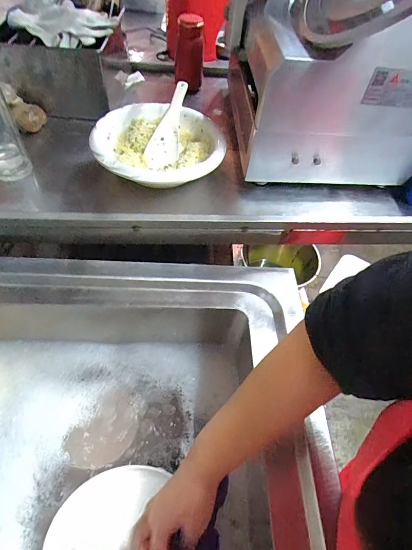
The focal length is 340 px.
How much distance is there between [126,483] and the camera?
50.2 cm

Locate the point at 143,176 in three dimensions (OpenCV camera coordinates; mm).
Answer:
(-103, -161, 553)

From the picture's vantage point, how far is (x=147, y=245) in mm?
594

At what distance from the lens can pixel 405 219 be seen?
0.594 meters

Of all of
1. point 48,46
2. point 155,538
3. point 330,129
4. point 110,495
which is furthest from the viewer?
point 48,46

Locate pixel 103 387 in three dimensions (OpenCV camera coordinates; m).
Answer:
(-0.186, 0.203, 0.612)

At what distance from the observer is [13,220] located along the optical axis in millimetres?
534

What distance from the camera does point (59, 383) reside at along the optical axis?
0.605 metres

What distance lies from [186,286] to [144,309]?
79 millimetres

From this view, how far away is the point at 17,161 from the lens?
61.2 cm

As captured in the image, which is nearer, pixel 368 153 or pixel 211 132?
pixel 368 153

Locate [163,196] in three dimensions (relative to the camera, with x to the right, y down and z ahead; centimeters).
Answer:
(-8.5, -15.3, 66.6)

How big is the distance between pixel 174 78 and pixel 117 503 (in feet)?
3.008

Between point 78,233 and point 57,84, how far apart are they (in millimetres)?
349

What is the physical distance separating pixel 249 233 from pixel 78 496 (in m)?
0.478

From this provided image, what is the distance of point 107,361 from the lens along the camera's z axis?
2.089 ft

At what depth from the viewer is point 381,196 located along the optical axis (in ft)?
2.164

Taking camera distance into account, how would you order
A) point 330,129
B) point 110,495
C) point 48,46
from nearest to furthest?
point 110,495, point 330,129, point 48,46

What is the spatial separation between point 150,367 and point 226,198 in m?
0.352

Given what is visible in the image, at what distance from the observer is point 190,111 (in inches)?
26.43

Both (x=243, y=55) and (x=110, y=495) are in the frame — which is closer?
(x=110, y=495)

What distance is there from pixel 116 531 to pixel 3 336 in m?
0.374
